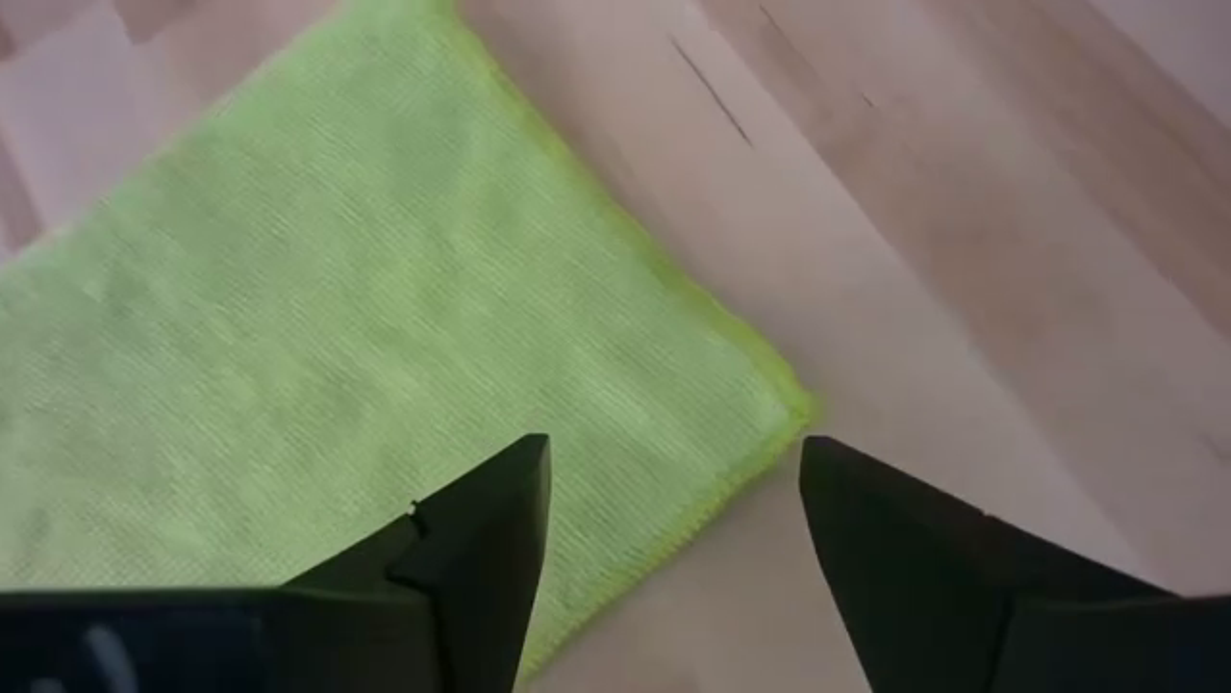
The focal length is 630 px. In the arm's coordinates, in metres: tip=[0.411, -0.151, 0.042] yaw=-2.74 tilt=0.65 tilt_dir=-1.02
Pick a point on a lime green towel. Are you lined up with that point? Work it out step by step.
Lime green towel: at (360, 291)
Going straight down, the gripper lands at: (682, 476)
Gap right in the picture ≈ -0.076 m
Gap up in the picture ≈ 0.045 m
Picture right, in the arm's axes = (cos(yaw), sin(yaw)) = (cos(-2.74), sin(-2.74)) = (-0.920, -0.391)
Picture up, in the arm's axes = (-sin(yaw), cos(yaw)) = (0.391, -0.920)
Move = gap right · picture right + gap up · picture up = -0.076 · (-0.920, -0.391) + 0.045 · (0.391, -0.920) = (0.088, -0.012) m
Target = tip + move = (0.411, -0.151) + (0.088, -0.012) = (0.499, -0.163) m
Distance to move = √(0.088² + (-0.012)²) = 0.089 m
Lined up (within 0.02 m)? 0.089 ≥ 0.02, so no
